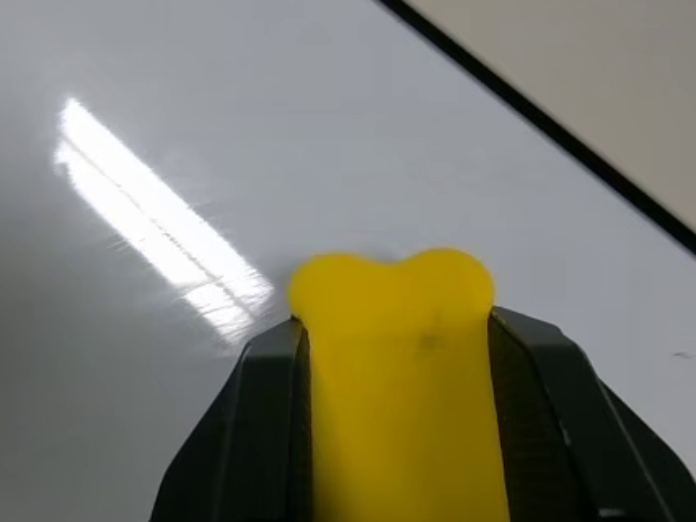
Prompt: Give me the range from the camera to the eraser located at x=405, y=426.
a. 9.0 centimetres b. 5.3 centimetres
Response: a

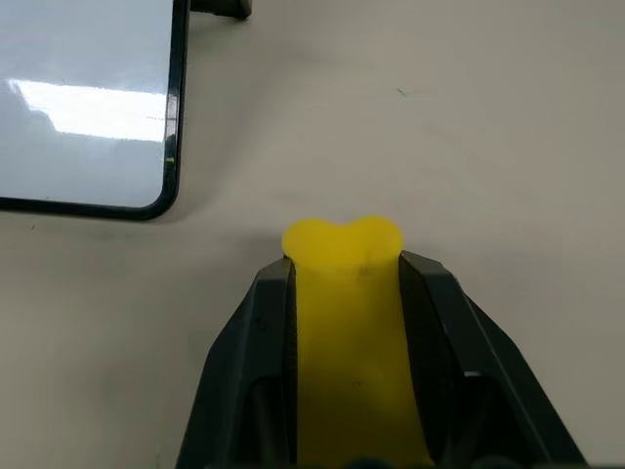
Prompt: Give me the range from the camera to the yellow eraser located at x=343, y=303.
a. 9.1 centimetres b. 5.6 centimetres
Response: a

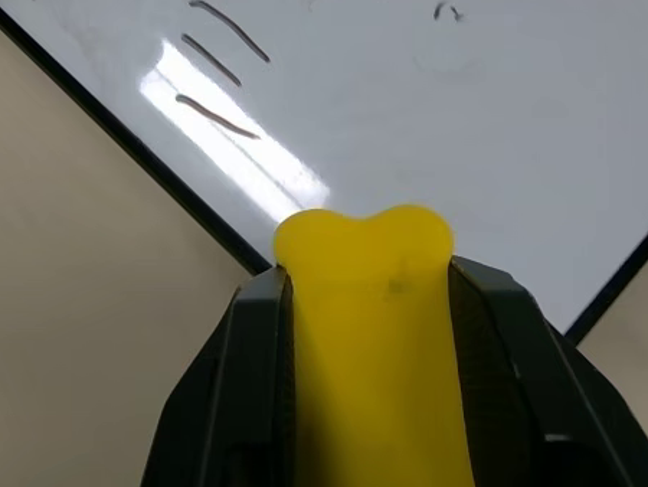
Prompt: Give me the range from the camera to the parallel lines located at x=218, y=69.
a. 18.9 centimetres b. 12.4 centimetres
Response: a

